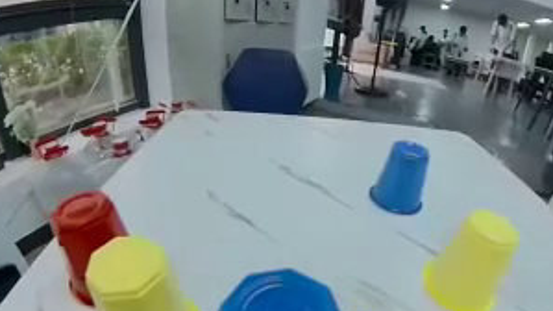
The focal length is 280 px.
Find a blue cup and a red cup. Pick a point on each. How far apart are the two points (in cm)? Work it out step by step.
Blue cup: pixel (398, 191), depth ≈ 32.7 cm
Red cup: pixel (86, 221), depth ≈ 17.6 cm
Gap across the image ≈ 28.6 cm
Depth gap = 32.7 - 17.6 = 15.1 cm
Total distance = sqrt(gap across the image^2 + depth gap^2) = sqrt(28.6^2 + 15.1^2) = 32.3 cm
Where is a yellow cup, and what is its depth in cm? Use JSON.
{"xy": [463, 276], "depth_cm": 20.6}
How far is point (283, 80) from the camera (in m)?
1.400
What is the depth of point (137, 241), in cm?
16.4
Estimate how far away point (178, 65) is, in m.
1.560
